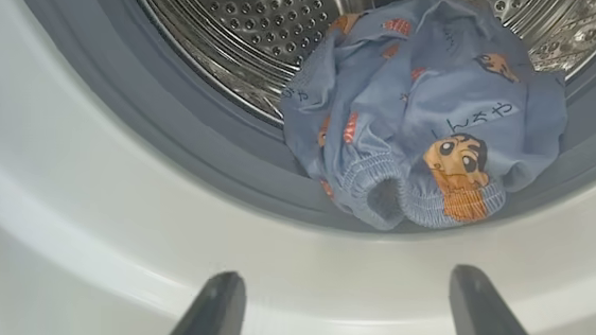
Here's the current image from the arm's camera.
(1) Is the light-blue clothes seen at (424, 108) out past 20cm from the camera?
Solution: yep
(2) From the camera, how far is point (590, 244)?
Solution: 28.4cm
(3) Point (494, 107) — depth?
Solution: 26.2cm
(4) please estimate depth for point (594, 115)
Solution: 25.9cm
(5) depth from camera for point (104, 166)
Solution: 26.7cm
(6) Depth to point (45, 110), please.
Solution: 25.0cm
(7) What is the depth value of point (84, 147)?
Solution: 26.1cm
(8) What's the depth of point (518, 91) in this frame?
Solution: 28.0cm
